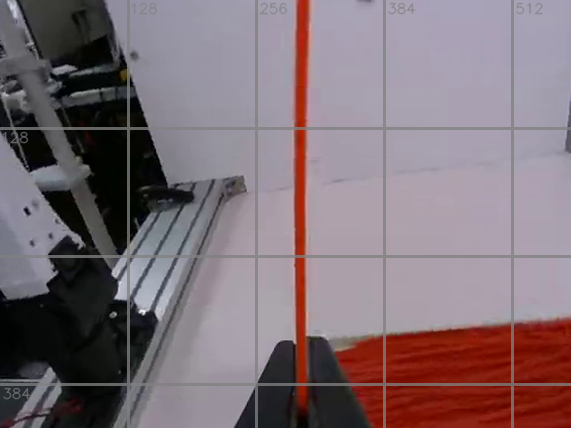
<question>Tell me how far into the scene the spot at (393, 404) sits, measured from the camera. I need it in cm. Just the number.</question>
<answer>43.7</answer>
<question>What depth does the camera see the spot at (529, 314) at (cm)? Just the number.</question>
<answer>50.4</answer>
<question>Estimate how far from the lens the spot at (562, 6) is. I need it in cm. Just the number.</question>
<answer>68.5</answer>
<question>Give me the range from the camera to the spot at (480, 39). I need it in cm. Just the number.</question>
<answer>71.9</answer>
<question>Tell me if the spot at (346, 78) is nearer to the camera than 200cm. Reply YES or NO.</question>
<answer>YES.</answer>
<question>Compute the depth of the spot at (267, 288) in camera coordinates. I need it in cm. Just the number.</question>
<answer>63.3</answer>
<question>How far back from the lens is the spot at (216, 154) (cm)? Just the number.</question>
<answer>86.3</answer>
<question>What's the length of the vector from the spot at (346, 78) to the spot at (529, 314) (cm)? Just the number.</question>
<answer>47.3</answer>
